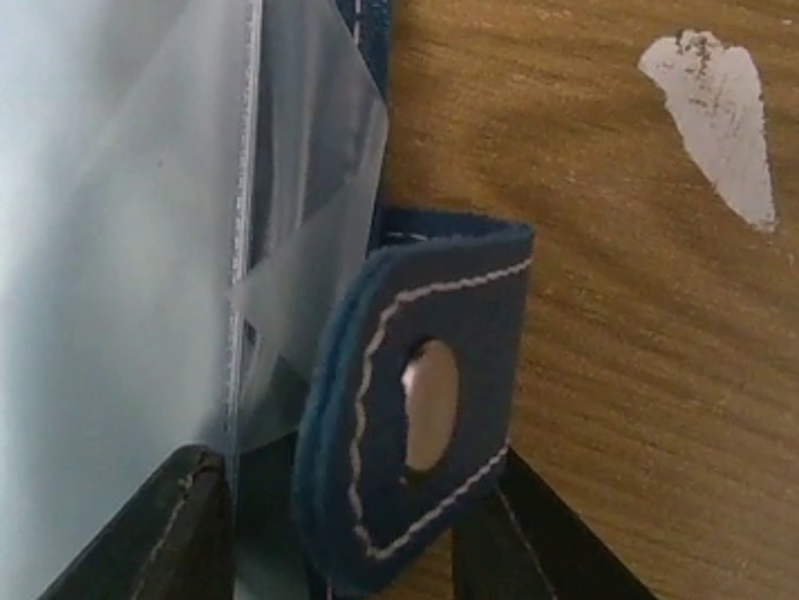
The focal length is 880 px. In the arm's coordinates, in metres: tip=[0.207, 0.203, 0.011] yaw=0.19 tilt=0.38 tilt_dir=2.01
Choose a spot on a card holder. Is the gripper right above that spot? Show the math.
Card holder: pixel (448, 276)
Spot straight below the gripper: (346, 480)
Gap right in the picture ≈ 0.011 m
Gap up in the picture ≈ 0.029 m
Picture right, in the arm's axes = (cos(yaw), sin(yaw)) = (cos(0.19), sin(0.19)) = (0.982, 0.189)
Picture up, in the arm's axes = (-sin(yaw), cos(yaw)) = (-0.189, 0.982)
Move = gap right × picture right + gap up × picture up = 0.011 × (0.982, 0.189) + 0.029 × (-0.189, 0.982) = (0.005, 0.031) m
Goal = tip + move = (0.207, 0.203) + (0.005, 0.031) = (0.212, 0.234) m
Length of the move = √(0.005² + 0.031²) = 0.031 m
Lined up (within 0.02 m)? 0.031 ≥ 0.02, so no
